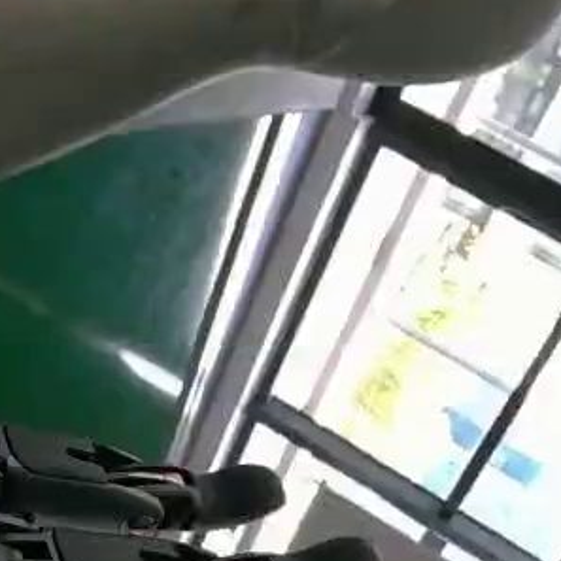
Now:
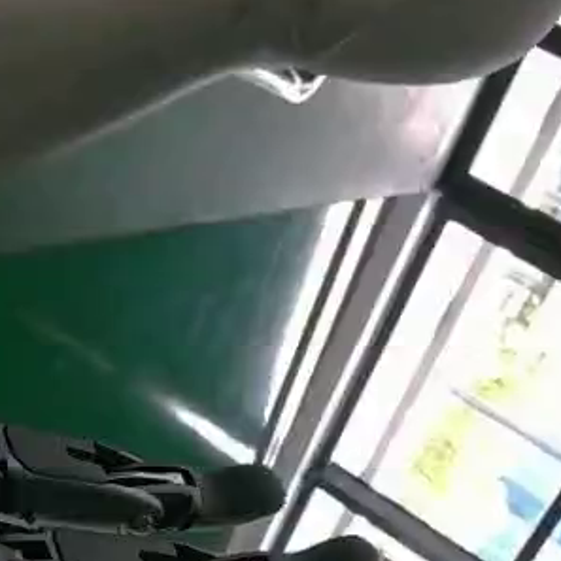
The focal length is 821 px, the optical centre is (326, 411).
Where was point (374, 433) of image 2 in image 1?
[315, 366]
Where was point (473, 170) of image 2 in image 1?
[405, 97]
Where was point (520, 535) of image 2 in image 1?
[460, 462]
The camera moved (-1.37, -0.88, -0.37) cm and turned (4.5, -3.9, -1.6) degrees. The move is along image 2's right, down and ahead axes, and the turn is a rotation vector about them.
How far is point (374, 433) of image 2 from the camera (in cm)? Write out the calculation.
In image 1: (315, 366)
Lens distortion: small
Without the rotation = (315, 366) rotated by (-4.5, 3.9, 1.6) degrees = (371, 431)
Disparity in x = 371 − 374 = -3 px, too small to triangulate
Depth ≈ 420.6 cm
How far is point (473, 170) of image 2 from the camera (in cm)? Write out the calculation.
In image 1: (405, 97)
Lens distortion: small
Without the rotation = (405, 97) rotated by (-4.5, 3.9, 1.6) degrees = (467, 169)
Disparity in x = 467 − 473 = -6 px, too small to triangulate
Depth ≈ 358.6 cm
